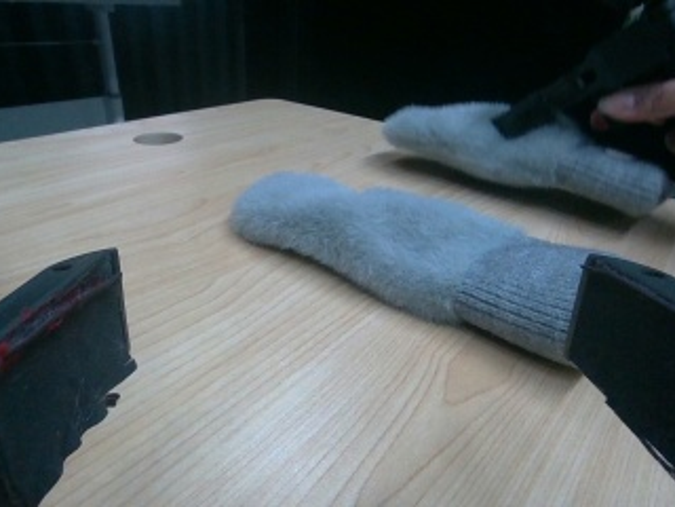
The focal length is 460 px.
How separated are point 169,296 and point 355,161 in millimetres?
260

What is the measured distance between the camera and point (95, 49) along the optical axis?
147.0 centimetres

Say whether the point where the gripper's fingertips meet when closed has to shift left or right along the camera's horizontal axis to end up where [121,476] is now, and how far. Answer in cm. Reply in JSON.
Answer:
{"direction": "left", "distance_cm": 6.9}

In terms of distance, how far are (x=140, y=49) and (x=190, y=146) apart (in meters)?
1.413

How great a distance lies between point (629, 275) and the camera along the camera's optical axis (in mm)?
84

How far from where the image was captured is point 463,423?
6.73 inches

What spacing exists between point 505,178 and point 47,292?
0.358 m

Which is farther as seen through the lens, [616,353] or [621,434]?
[621,434]

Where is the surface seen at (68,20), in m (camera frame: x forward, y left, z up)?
(1.395, 0.861, 0.747)

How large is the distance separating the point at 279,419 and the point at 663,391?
0.120 meters

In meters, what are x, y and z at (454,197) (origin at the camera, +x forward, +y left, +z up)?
(0.374, -0.093, 0.045)

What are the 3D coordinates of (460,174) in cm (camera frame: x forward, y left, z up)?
(42.6, -11.1, 7.2)

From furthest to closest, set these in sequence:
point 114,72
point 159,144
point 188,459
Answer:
point 114,72, point 159,144, point 188,459

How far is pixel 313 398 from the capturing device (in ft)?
0.574

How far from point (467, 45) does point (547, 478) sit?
2.512 feet

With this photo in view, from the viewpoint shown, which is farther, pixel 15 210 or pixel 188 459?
pixel 15 210

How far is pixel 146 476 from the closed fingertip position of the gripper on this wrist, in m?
0.091

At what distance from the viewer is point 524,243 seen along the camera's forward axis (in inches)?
8.96

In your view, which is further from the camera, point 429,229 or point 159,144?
point 159,144

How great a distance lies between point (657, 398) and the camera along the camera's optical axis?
0.078m

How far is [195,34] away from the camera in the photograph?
166.5cm

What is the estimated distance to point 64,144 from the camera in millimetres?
433

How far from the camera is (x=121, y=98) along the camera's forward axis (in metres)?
1.575

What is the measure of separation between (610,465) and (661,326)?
11.0cm

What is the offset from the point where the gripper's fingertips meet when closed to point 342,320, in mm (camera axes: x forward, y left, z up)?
(105, -1, -24)

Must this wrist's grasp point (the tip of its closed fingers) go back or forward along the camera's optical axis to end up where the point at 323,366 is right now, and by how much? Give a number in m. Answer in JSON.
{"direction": "forward", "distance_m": 0.077}

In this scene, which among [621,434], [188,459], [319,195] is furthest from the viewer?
[319,195]
